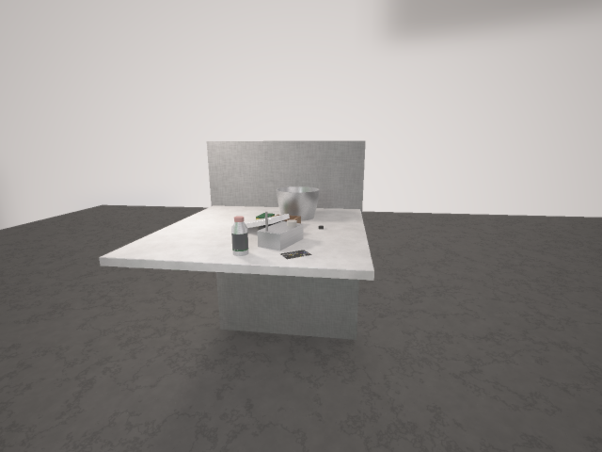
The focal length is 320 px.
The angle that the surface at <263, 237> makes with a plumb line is 0 deg.
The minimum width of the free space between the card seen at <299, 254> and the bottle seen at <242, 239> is 0.100 m.
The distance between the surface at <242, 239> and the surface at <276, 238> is 0.113 m.
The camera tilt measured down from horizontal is 14 deg.
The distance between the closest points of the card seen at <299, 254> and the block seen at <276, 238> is 0.027 m.
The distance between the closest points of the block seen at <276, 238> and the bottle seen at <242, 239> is 0.056 m.
